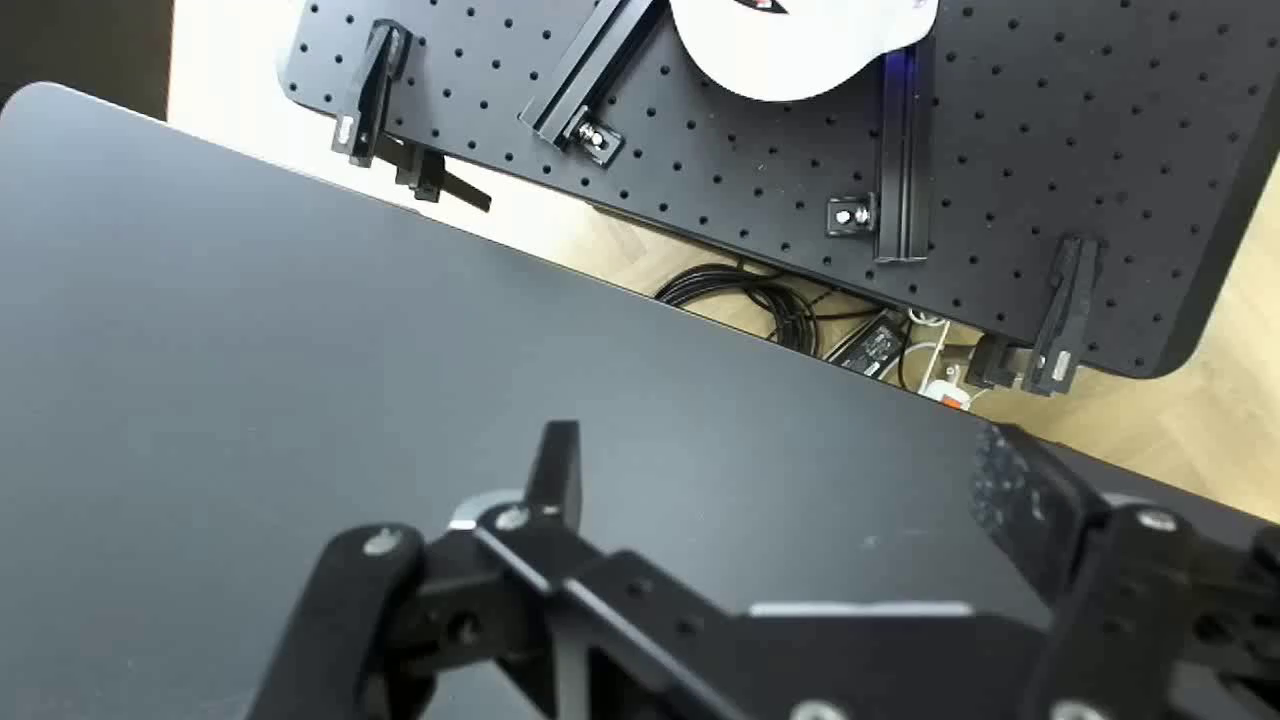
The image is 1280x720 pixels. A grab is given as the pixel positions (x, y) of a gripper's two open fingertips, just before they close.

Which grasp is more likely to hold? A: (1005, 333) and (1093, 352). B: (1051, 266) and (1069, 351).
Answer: A

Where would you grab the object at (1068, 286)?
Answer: [[1025, 310], [1089, 325]]

